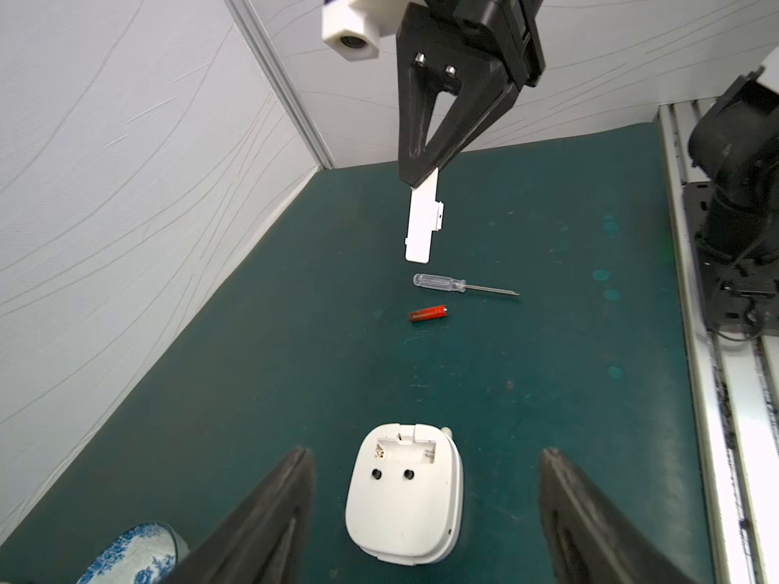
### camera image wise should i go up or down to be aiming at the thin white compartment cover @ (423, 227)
Up.

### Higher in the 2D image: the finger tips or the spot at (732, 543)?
The finger tips.

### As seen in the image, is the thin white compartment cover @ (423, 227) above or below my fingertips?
Above.

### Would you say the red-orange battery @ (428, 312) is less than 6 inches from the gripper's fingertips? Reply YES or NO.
NO.

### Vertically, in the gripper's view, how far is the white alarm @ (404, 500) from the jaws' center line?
6.6 inches down.

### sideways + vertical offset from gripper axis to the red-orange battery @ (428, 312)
0.1 inches right; 4.9 inches down.

